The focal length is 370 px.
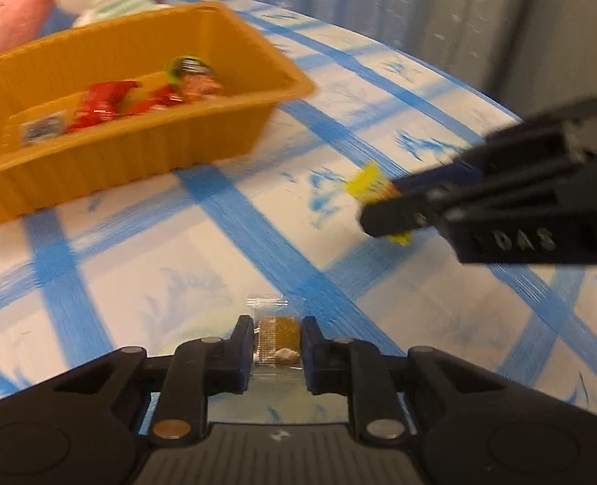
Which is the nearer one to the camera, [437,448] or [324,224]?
[437,448]

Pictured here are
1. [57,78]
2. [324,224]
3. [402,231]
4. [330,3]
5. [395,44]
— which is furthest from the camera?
[395,44]

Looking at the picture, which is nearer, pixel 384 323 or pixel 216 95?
pixel 384 323

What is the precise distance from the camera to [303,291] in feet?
0.645

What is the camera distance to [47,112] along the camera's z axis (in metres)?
0.276

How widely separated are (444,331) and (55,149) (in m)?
0.233

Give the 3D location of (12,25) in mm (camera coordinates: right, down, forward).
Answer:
(-362, -279, 295)

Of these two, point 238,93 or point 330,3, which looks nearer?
point 238,93

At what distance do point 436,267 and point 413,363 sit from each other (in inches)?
5.44

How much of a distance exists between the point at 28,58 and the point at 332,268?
1.114ft

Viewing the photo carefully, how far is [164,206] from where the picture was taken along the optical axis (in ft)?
0.736

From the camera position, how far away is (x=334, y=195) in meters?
0.246

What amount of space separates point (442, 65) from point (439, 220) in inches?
47.41

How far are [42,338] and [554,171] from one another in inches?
9.75

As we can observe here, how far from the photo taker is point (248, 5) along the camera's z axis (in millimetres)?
527

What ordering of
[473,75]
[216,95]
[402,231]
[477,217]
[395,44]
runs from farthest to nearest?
[473,75]
[395,44]
[216,95]
[402,231]
[477,217]

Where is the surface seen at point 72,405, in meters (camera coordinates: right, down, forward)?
(-0.046, 0.034, 0.059)

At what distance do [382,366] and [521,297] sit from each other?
0.172 metres

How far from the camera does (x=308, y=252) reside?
21.3 cm

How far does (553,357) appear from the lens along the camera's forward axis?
17.8cm

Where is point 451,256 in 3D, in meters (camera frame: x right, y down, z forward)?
(0.099, 0.009, 0.221)

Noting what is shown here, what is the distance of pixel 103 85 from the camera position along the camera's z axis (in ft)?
0.833

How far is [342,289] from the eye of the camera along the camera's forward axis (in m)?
0.200
